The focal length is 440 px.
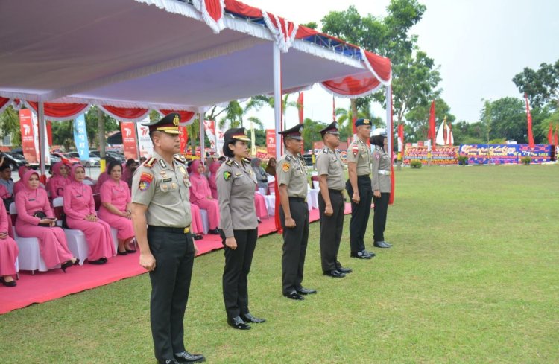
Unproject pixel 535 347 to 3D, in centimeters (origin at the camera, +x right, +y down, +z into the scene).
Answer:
(170, 110, 294)

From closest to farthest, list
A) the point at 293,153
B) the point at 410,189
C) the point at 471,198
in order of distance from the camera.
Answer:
the point at 293,153
the point at 471,198
the point at 410,189

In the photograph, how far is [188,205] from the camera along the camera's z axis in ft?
8.99

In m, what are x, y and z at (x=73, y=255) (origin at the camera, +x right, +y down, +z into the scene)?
(-2.58, 0.93, 5.54)

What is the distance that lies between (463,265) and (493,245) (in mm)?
1277

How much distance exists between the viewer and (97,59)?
8.05m

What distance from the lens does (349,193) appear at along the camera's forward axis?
5832 mm

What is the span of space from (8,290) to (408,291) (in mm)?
4004

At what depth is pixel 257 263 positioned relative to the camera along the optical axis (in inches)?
214

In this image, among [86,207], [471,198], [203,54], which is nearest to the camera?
[86,207]

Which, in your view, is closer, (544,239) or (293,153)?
(293,153)

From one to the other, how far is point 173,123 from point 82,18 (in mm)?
4048

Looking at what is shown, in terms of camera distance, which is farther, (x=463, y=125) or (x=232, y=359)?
(x=463, y=125)

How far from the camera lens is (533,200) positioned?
10.8 meters

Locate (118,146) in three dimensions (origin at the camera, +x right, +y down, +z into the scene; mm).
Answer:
(-17227, -3819, 47156)

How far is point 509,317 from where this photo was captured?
347 cm

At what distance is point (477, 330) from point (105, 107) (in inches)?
485

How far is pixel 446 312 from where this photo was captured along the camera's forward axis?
362cm

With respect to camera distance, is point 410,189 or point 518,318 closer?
point 518,318

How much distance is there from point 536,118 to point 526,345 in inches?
2518

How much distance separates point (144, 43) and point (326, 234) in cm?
459

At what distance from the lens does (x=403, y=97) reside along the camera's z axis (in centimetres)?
2970

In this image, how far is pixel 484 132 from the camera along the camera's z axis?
71812 millimetres
